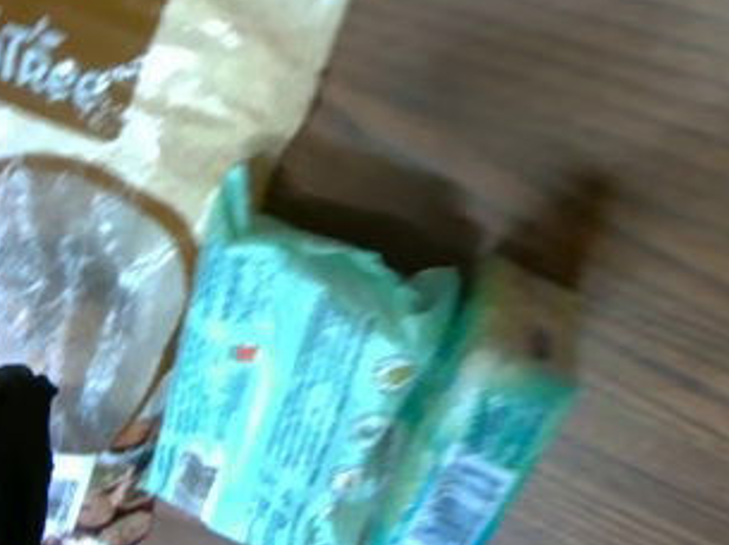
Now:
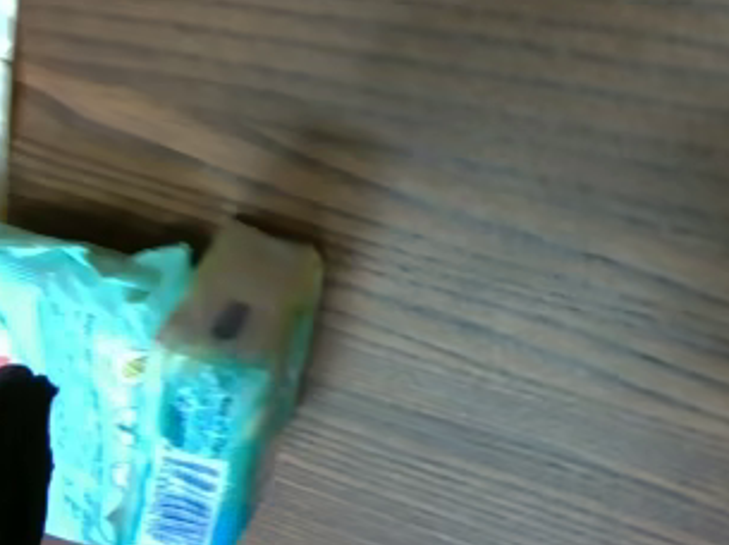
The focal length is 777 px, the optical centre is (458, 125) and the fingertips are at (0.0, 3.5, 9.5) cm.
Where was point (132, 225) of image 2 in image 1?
[401, 242]
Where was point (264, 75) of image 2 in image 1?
[561, 126]
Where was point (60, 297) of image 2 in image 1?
[344, 298]
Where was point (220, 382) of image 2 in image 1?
[540, 398]
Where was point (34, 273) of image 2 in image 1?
[322, 272]
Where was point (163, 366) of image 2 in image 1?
[487, 376]
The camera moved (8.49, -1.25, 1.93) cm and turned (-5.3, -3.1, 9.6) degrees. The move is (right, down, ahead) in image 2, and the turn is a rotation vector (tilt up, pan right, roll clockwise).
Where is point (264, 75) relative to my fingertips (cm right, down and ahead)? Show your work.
In image 1: (561, 126)
Lens distortion: small
Corrected for the turn = (561, 126) rotated by (5.3, 3.1, -9.6) degrees = (597, 33)
Disparity in x = 597 - 264 = 333 px
Pixels from centre = 597 - 458 = 139 px
Depth = (focal length * move right - pixels from centre * move ahead) / disparity = (777 * 8.49 - 139 * 1.93) / 333 = (6596.73 - 268.27) / 333 = 6328.46 / 333 = 19.0 cm
Right of the camera = (x - centre x) * depth / focal length = (264 - 458) * 19.0 / 777 = -4.7 cm
Down from the camera = (y - centre y) * depth / focal length = (75 - 125) * 19.0 / 777 = -1.2 cm
Offset = (right, down, depth) - fingertips = (-4.7, -1.2, 19.0) - (0.0, 3.5, 9.5) = (-4.7, -4.7, 9.5) cm
Between the fingers? no
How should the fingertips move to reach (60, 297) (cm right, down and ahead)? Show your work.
In image 1: (344, 298)
Lens distortion: small
Corrected for the turn = (344, 298) rotated by (5.3, 3.1, -9.6) degrees = (412, 236)
Disparity in x = 412 - 60 = 352 px
Pixels from centre = 412 - 458 = -46 px
Depth = (focal length * move right - pixels from centre * move ahead) / disparity = (777 * 8.49 - (-46) * 1.93) / 352 = (6596.73 - (-88.78)) / 352 = 6685.51 / 352 = 19.0 cm
Right of the camera = (x - centre x) * depth / focal length = (60 - 458) * 19.0 / 777 = -9.7 cm
Down from the camera = (y - centre y) * depth / focal length = (297 - 125) * 19.0 / 777 = 4.2 cm
Offset = (right, down, depth) - fingertips = (-9.7, 4.2, 19.0) - (0.0, 3.5, 9.5) = (-9.7, 0.7, 9.5) cm
Between the fingers? no
